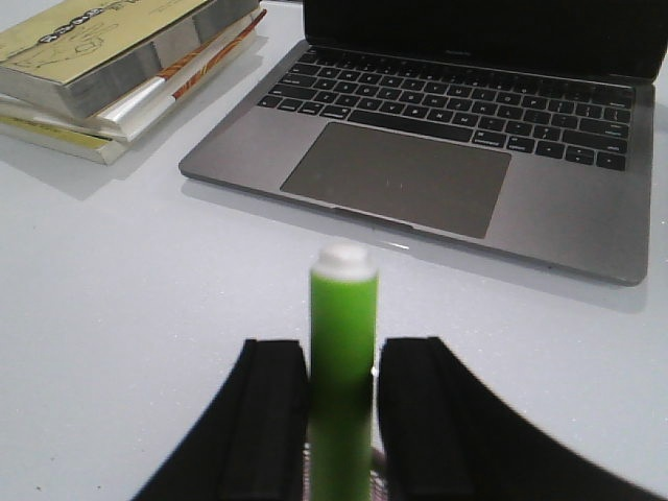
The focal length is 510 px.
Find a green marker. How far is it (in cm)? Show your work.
Pixel: (344, 277)
Edge pixels: (311, 371), (371, 372)
Size in pixels = √((371 - 311)² + (372 - 371)²) = 60 px
Physical size ≈ 1.3 cm
Distance = focal length · physical size / size in pixels = 510 · 1.3 / 60 = 11.1 cm
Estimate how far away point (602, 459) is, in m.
0.22
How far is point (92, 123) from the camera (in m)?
0.39
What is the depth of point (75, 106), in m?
0.36
